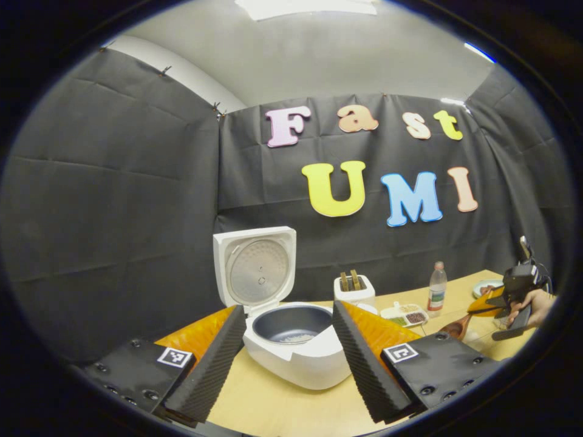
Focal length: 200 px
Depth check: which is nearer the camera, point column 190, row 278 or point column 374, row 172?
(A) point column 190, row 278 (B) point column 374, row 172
(A)
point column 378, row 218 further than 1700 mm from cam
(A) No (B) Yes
(A)
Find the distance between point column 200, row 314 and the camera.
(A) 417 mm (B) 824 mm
(B)
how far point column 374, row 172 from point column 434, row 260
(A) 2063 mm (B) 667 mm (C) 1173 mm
(B)
